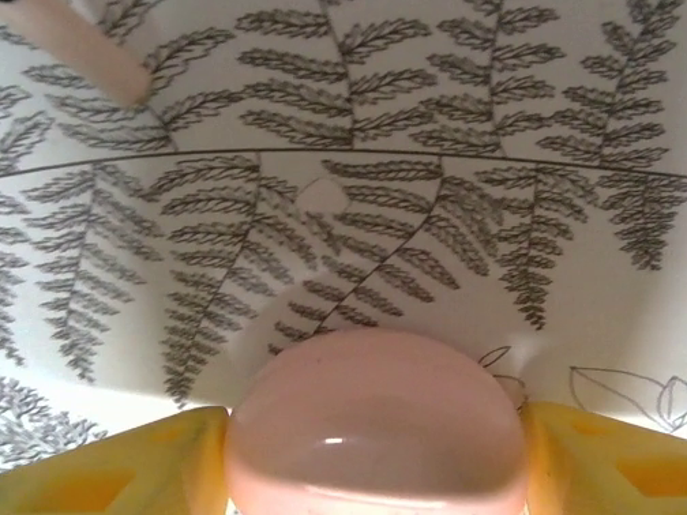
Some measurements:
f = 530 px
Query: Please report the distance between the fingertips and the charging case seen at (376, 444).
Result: About 1.7 centimetres.
